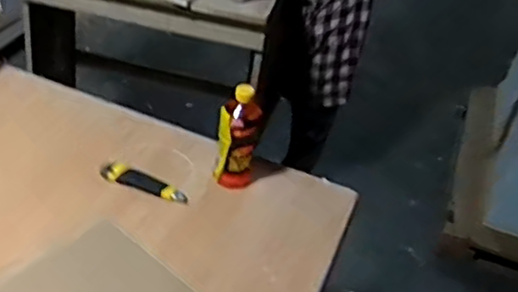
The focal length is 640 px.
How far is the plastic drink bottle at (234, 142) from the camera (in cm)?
111.8
